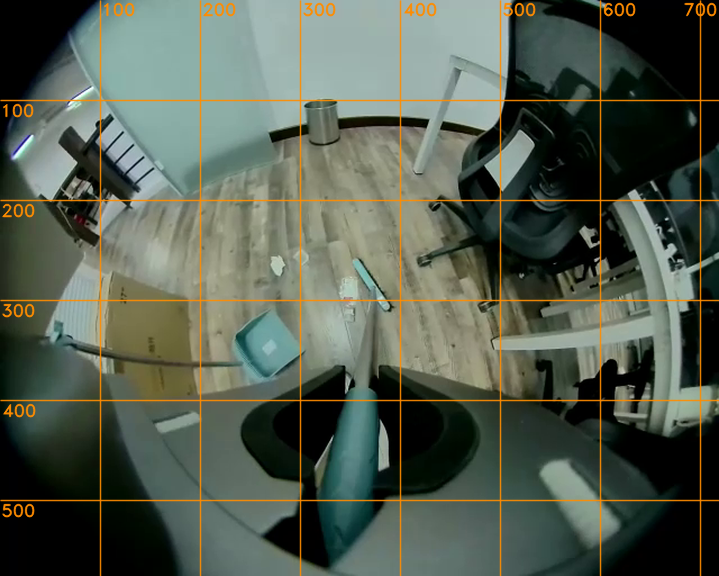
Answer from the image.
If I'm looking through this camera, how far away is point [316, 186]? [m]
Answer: 0.927 meters.
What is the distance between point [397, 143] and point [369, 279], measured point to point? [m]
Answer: 1.216 meters.
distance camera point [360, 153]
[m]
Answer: 1.050 meters.
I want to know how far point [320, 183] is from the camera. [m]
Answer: 0.935 meters.
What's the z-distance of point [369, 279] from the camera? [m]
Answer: 0.708 meters.
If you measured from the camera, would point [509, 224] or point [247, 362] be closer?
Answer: Point [509, 224].
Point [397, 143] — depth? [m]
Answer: 1.125 meters.
